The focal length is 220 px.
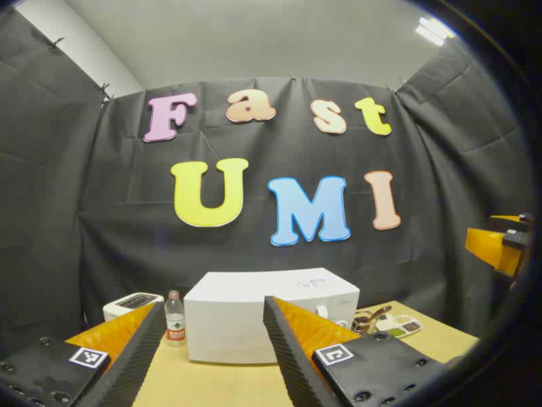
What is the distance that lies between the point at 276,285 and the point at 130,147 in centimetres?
100.7

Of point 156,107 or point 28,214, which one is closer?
point 28,214

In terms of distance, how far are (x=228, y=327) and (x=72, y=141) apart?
3.784 ft

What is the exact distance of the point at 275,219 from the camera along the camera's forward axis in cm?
91.3

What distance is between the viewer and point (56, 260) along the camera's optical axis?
53.4cm

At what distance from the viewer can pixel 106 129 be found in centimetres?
88.5

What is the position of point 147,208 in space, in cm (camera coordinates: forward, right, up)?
(82.7, -53.5, -2.4)

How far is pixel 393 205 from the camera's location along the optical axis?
990 millimetres

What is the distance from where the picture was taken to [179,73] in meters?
2.106

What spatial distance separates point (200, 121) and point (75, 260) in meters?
1.019

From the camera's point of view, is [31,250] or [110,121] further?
[110,121]

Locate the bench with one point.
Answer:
[213, 397]

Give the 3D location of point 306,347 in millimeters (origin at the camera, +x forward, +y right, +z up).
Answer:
(82, 23, -77)

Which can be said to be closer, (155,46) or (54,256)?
(54,256)

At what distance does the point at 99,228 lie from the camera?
74.7cm

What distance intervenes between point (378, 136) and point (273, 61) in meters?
1.747

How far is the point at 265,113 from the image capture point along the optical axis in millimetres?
1040

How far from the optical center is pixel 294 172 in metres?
0.985
